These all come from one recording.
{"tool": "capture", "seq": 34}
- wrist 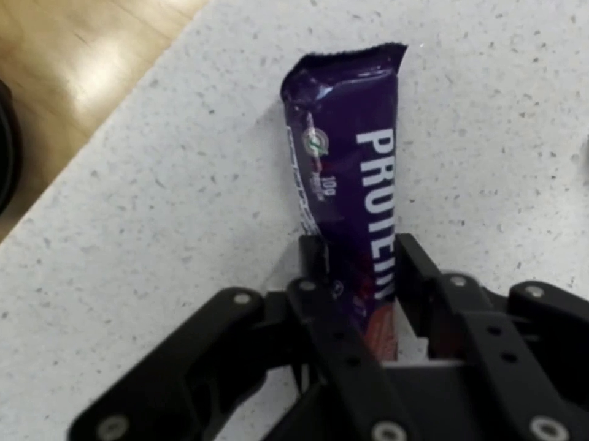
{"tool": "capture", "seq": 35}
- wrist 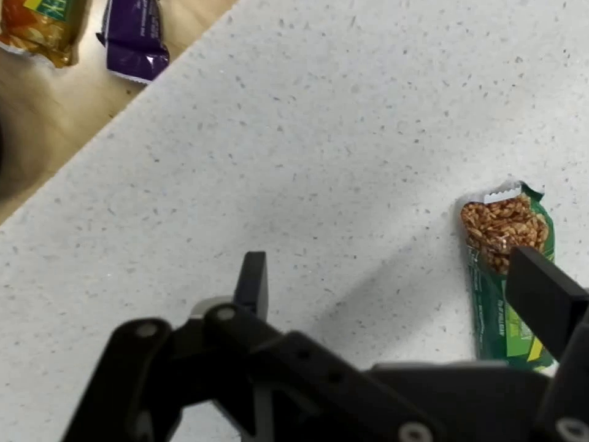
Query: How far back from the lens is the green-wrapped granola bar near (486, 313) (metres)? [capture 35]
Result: From the look of it, the green-wrapped granola bar near (486, 313) is 0.247 m from the camera.
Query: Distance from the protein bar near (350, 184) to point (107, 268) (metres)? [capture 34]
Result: The direct distance between point (107, 268) and the protein bar near (350, 184) works out to 0.098 m.
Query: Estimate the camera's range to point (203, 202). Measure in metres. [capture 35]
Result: The z-distance from the camera to point (203, 202) is 0.213 m.
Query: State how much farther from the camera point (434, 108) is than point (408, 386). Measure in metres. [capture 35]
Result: The camera's distance to point (434, 108) is greater than its distance to point (408, 386) by 0.126 m.
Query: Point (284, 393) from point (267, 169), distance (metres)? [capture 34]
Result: The estimated distance from point (267, 169) to point (284, 393) is 0.101 m.
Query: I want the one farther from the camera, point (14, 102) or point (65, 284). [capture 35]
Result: Of point (14, 102) and point (65, 284), the one with the larger depth is point (14, 102).
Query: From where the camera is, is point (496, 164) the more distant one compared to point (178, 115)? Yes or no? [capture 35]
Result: Yes.
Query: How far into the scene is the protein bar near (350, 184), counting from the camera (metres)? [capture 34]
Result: The protein bar near (350, 184) has a depth from the camera of 0.136 m.
